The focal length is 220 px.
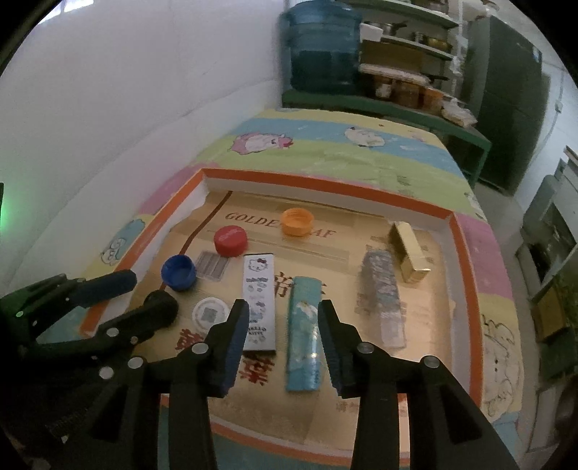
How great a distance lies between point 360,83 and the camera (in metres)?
0.621

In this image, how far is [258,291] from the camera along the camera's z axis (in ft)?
0.518

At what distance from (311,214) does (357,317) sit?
0.107 metres

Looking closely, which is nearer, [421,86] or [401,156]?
[401,156]

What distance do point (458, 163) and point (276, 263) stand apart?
2022mm

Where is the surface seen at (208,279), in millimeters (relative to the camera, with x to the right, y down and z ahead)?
(-65, 27, 179)

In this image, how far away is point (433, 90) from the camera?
20.73 inches

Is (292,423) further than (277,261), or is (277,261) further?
(277,261)

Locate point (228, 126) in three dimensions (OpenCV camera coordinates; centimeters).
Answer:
(-12.7, -27.3, 43.8)

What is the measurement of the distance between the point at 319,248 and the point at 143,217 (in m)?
0.227

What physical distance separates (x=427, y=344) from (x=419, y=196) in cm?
20.3

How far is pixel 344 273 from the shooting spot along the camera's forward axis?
18.0 cm

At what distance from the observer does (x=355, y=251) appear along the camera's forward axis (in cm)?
19.6

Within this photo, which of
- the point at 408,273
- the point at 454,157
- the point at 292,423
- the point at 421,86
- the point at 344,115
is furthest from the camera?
the point at 454,157

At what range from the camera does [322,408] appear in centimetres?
11.5

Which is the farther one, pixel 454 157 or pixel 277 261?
pixel 454 157

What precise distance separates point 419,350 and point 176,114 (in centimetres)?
43.7

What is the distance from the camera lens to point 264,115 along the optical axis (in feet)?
1.659

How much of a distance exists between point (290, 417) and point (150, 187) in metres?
0.338

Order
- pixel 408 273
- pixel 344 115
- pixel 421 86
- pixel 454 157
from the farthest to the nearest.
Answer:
pixel 454 157 > pixel 421 86 > pixel 344 115 > pixel 408 273

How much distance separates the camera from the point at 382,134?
15.99 inches

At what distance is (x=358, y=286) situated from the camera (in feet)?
0.565

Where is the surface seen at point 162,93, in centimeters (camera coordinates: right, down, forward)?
(-18.8, -23.5, 24.1)
